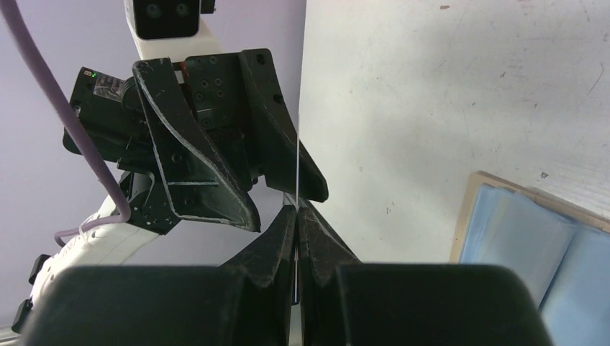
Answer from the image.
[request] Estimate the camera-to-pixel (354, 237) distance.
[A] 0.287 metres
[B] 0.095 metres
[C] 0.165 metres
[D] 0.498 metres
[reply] [D]
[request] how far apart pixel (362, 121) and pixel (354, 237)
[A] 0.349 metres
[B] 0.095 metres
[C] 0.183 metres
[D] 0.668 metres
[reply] [C]
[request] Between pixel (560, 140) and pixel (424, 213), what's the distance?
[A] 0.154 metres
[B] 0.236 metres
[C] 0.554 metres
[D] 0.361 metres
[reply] [A]
